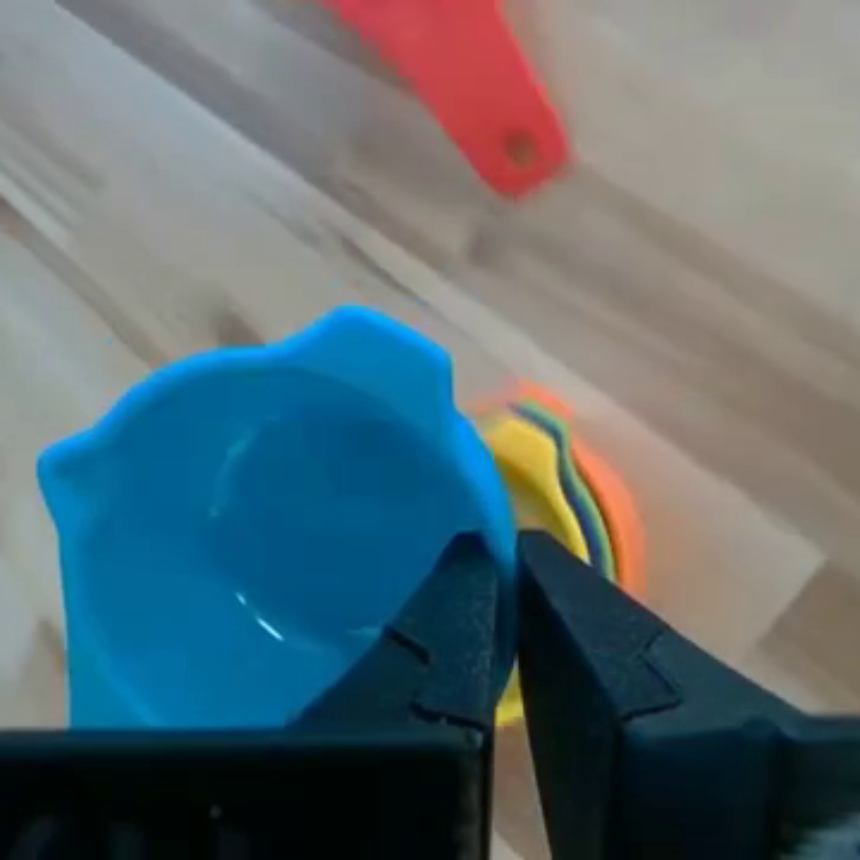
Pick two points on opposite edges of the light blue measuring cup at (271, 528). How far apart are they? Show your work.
Actual size ≈ 6.5 cm
Edge pixels: (64, 595), (489, 459)
Size in the image = √((489 − 64)² + (595 − 459)²) = 446 px
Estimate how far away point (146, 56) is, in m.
0.328
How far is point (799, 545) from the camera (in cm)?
21.4
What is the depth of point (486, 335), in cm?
25.7
